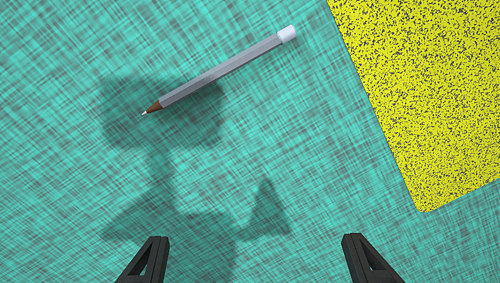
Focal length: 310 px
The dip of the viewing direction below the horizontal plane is 64°.
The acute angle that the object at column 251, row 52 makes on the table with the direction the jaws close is 29°.
